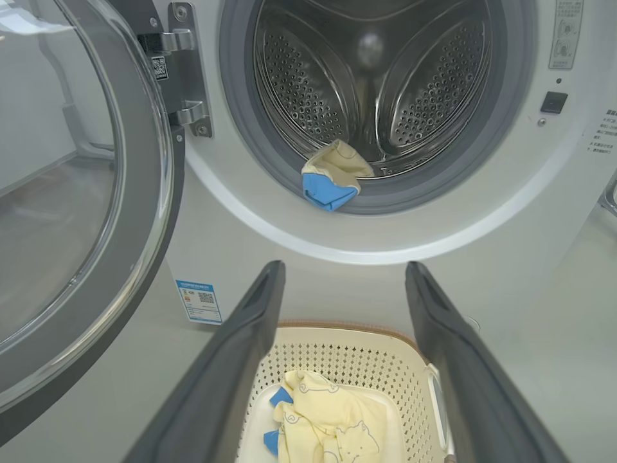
please estimate depth for the point at x=337, y=258 Answer: Approximately 0.461 meters.
Which is the far one, the basket at x=384, y=359 or the garment at x=335, y=177? Answer: That would be the basket.
For this image, is the point at x=588, y=153 less than 0.18 meters away from the camera? Answer: No.
How far is the point at x=168, y=337 from where the picture was taken? Answer: 0.634 meters or so.
Find which of the point at x=571, y=357 and the point at x=581, y=176 lies farther from the camera. Answer: The point at x=571, y=357, by depth.
Which is closer to where the photo was taken from, the point at x=449, y=238 or the point at x=374, y=358? Answer: That's the point at x=449, y=238.
